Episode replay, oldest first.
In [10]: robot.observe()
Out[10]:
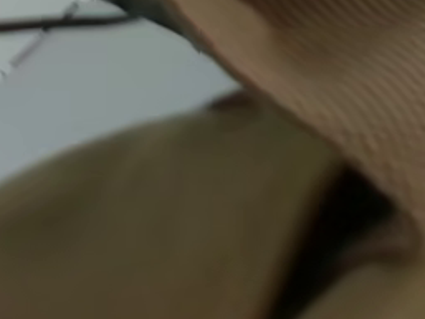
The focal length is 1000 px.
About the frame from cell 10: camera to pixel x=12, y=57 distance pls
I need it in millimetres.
884

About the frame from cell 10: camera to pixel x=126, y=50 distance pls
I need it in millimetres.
851

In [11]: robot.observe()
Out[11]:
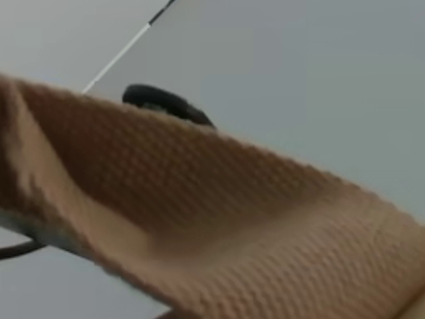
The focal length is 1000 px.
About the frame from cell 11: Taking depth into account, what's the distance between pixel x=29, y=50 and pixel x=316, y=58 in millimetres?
250

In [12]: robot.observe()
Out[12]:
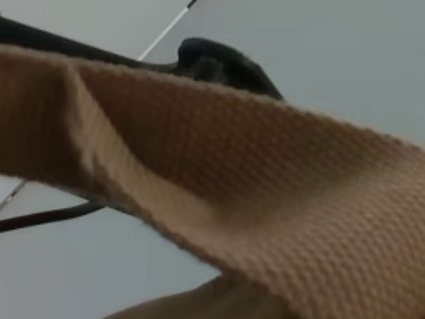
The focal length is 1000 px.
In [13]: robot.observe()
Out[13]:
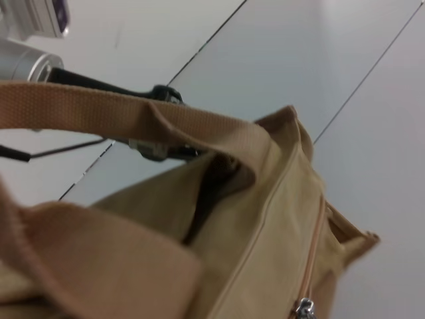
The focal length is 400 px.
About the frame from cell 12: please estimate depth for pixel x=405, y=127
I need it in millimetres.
767

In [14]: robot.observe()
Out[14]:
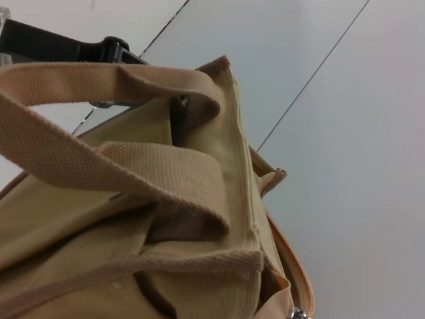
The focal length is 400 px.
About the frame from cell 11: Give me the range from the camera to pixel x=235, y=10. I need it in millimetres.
923

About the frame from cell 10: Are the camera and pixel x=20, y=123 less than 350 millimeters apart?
Nope

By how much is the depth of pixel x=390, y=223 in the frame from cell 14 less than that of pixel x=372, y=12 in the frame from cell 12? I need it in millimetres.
249

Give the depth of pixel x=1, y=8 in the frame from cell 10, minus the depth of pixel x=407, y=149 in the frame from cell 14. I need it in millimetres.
225

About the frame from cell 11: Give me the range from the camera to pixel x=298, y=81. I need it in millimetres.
842

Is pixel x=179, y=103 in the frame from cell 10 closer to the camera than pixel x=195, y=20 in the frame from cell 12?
Yep

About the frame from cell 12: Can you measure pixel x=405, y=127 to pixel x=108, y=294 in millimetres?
266

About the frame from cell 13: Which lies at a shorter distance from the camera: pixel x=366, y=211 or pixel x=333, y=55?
pixel x=366, y=211

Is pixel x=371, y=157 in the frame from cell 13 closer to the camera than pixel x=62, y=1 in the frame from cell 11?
Yep

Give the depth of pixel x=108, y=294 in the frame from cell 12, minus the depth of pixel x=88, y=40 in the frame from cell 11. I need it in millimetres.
-123

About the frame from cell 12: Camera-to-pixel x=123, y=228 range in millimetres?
831

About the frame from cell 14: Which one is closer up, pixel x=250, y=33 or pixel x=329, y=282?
pixel x=329, y=282

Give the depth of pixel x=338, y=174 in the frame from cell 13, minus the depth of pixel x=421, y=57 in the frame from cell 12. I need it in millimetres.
-116

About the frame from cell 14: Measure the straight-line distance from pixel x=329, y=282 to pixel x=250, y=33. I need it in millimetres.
536

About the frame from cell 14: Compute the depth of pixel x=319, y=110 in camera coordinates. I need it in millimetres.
724

